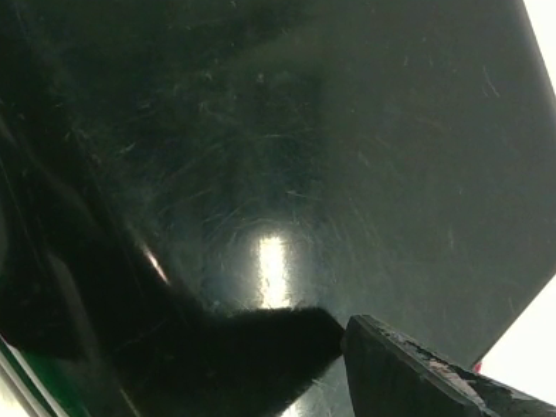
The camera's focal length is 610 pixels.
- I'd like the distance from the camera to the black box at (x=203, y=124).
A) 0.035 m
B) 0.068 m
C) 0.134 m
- C
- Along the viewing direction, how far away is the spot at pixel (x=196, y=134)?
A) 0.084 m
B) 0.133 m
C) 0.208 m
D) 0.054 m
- B
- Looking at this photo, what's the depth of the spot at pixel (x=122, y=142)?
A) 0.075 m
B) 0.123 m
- B
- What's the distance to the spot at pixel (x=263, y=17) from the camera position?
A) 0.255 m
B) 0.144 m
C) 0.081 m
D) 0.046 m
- B
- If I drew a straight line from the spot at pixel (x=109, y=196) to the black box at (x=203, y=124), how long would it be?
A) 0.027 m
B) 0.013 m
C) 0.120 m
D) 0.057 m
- A
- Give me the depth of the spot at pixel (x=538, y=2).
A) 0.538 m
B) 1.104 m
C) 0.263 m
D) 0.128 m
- A
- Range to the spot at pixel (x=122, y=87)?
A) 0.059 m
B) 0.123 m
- B
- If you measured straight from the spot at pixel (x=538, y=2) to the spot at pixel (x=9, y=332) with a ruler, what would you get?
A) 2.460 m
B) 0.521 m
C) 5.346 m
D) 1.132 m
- B
